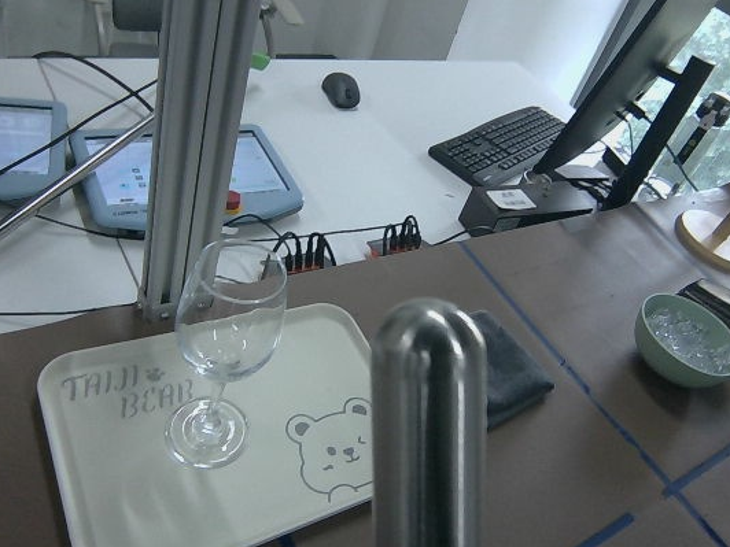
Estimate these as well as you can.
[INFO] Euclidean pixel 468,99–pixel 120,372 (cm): 133.3
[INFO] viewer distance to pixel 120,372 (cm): 60.8
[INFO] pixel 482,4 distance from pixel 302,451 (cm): 199.3
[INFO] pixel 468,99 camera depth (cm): 170.6
